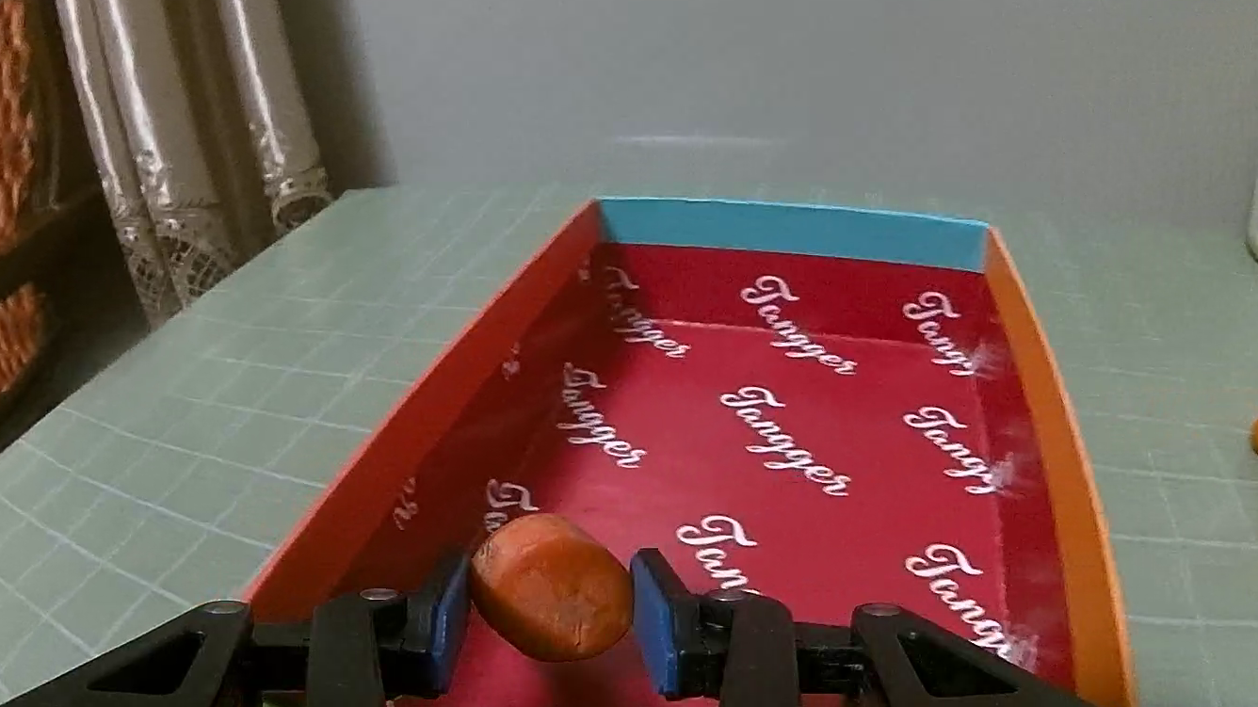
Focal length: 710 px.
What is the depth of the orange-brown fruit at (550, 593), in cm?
14.7
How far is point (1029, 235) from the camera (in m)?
0.35
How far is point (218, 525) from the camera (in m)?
0.24
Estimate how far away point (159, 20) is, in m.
0.48
